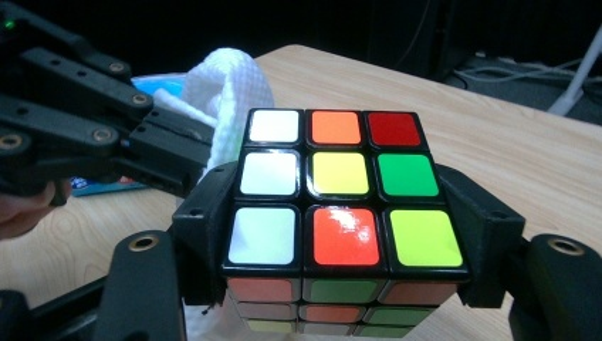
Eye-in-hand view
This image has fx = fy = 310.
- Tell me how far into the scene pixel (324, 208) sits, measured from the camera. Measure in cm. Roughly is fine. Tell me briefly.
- Approximately 7 centimeters.
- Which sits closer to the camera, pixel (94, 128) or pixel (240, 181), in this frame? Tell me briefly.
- Pixel (240, 181) is closer to the camera.
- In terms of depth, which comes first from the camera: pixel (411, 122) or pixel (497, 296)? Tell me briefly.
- That would be pixel (497, 296).
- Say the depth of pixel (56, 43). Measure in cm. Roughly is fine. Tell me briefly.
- About 12 centimeters.
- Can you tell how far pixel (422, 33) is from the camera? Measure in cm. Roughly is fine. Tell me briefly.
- Approximately 136 centimeters.
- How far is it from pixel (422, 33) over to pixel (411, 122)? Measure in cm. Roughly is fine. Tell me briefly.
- My estimate is 149 centimeters.
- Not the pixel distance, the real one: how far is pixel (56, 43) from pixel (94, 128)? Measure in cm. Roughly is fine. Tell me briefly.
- I get 5 centimeters.
